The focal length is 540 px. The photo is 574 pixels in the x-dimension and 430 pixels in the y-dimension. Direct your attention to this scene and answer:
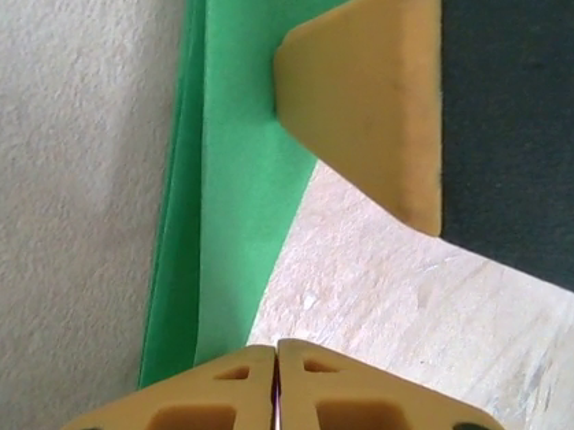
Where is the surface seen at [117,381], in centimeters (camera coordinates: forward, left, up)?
(9.2, 2.9, -2.8)

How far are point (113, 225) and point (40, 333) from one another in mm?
19

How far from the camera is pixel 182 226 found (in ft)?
0.300

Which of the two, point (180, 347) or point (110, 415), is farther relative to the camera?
point (180, 347)

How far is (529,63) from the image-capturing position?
0.060 meters

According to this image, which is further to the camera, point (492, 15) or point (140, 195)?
point (140, 195)

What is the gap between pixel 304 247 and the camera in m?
0.115

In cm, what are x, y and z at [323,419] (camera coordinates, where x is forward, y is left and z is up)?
(7.5, -0.5, -2.7)

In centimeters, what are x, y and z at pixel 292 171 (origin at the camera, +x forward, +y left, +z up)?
(10.4, -0.1, 0.9)

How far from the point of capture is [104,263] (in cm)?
8.4

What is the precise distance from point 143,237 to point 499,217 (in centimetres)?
5.4

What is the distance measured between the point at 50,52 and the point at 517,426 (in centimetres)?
23.9

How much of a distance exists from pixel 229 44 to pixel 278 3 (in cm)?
1.3

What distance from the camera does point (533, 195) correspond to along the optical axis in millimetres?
65

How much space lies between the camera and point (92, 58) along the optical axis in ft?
0.242

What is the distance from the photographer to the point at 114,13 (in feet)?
0.243

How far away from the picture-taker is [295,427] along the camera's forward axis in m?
0.066

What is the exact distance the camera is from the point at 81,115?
75 mm

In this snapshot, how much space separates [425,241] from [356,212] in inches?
1.31

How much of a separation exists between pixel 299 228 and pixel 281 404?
4.6 centimetres

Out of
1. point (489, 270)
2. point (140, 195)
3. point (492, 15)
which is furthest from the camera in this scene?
point (489, 270)

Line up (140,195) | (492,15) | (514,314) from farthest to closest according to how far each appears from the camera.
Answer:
(514,314) → (140,195) → (492,15)

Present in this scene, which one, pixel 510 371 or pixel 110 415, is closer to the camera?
pixel 110 415
